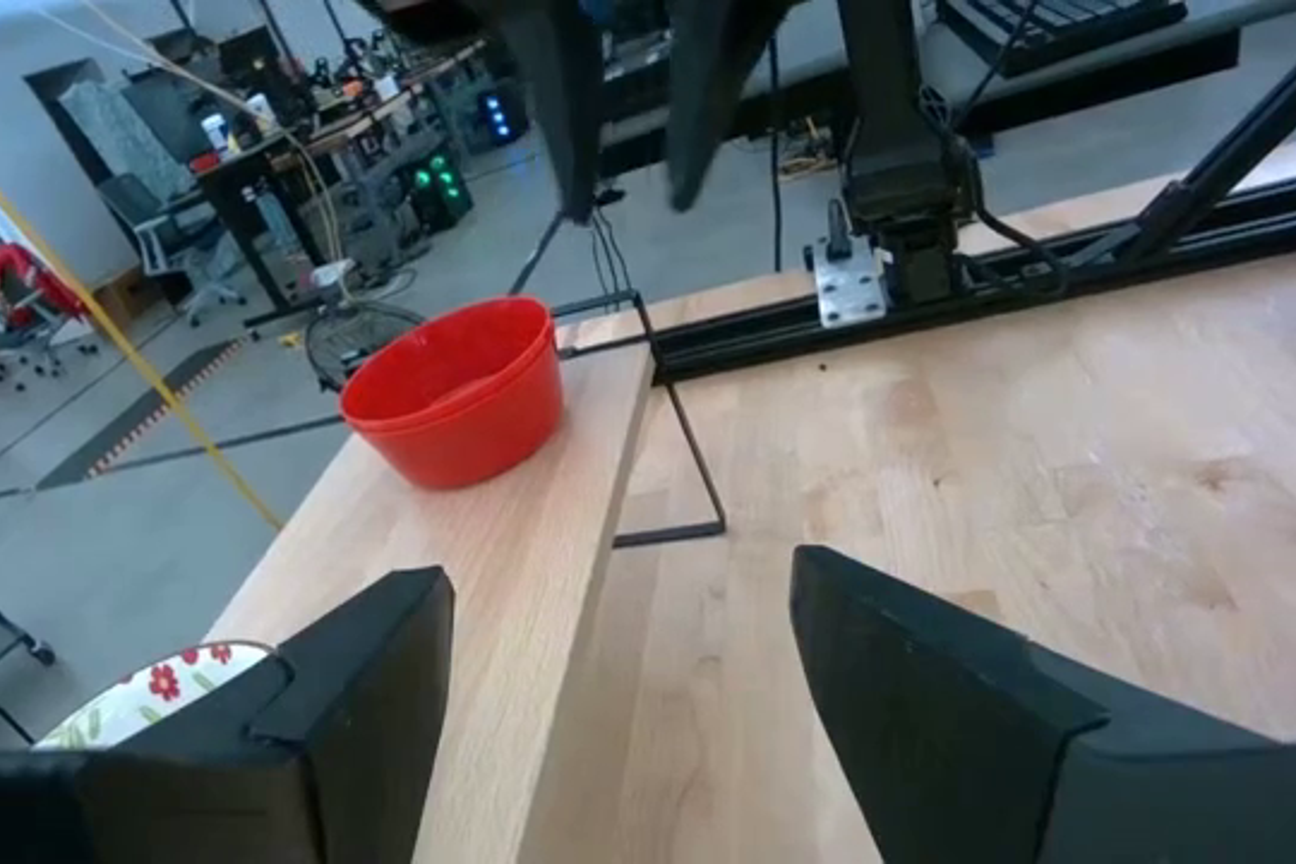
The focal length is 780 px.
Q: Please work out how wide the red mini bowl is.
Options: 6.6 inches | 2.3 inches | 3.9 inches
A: 3.9 inches
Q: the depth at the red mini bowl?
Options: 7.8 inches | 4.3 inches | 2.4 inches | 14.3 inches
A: 14.3 inches
